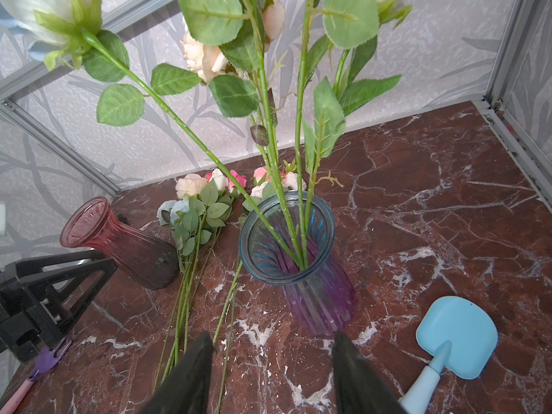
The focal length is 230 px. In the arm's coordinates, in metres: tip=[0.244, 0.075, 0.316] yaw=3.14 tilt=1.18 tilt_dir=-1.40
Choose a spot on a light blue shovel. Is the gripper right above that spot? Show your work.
Light blue shovel: at (457, 332)
Going straight down, the gripper lands at: (353, 389)
Offset right in the picture ≈ 0.145 m
Offset up in the picture ≈ 0.050 m
Picture right, in the arm's axes = (cos(yaw), sin(yaw)) = (cos(3.14), sin(3.14)) = (-1.000, 0.002)
Picture up, in the arm's axes = (-sin(yaw), cos(yaw)) = (-0.002, -1.000)
Move = offset right × picture right + offset up × picture up = 0.145 × (-1.000, 0.002) + 0.050 × (-0.002, -1.000) = (-0.145, -0.050) m
New position = tip + move = (0.244, 0.075) + (-0.145, -0.050) = (0.099, 0.025) m
Length of the move = √((-0.145)² + (-0.050)²) = 0.153 m
Lined up (within 0.02 m)? 0.153 ≥ 0.02, so no
